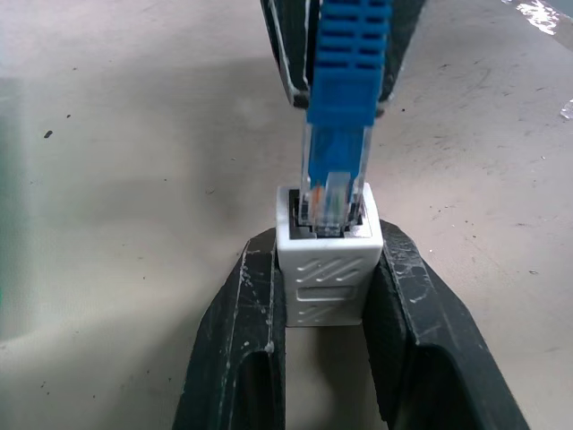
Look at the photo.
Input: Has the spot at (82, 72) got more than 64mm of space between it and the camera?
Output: yep
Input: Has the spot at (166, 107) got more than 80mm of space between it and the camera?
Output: yep
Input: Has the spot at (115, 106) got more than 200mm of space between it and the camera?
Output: nope
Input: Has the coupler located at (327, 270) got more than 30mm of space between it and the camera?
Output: yep
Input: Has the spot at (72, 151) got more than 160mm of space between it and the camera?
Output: nope
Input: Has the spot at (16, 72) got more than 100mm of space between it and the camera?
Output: yep
